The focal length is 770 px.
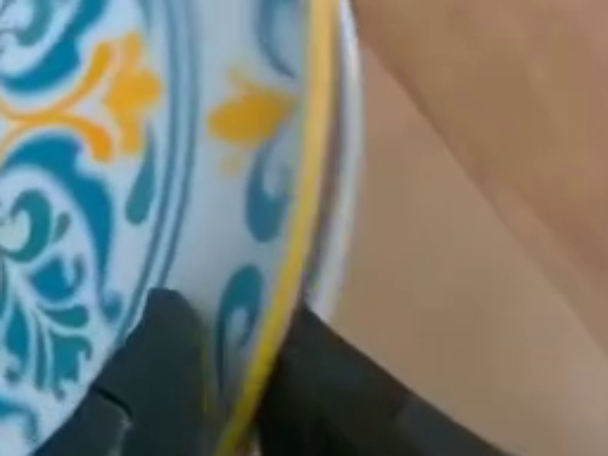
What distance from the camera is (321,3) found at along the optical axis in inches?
3.84

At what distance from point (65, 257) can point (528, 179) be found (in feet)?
0.263

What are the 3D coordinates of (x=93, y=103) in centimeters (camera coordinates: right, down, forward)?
(-3.5, -2.1, 12.5)

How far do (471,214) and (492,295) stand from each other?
0.015m

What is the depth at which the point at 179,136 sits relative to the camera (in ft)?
0.370

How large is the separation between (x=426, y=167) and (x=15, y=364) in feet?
0.274

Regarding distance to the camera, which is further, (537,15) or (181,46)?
(537,15)

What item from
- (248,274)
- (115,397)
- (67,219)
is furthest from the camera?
(67,219)

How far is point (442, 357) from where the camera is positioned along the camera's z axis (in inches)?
5.28

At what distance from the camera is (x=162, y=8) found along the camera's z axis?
116 millimetres

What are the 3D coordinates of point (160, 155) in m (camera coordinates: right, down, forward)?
(-0.022, -0.011, 0.115)

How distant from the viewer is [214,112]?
4.26 inches

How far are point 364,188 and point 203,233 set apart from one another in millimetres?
53

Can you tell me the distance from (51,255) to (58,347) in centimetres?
1.6

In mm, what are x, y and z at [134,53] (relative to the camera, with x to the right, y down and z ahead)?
(-27, -28, 120)

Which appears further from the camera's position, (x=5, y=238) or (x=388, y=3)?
(x=388, y=3)

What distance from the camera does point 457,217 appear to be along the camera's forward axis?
0.142m

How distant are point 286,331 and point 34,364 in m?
0.059

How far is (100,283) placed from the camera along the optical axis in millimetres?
122

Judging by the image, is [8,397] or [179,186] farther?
[8,397]

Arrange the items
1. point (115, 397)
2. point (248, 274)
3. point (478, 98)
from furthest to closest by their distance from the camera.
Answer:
point (478, 98) > point (248, 274) > point (115, 397)

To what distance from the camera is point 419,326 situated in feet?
0.453

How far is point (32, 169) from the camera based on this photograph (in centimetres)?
13.3
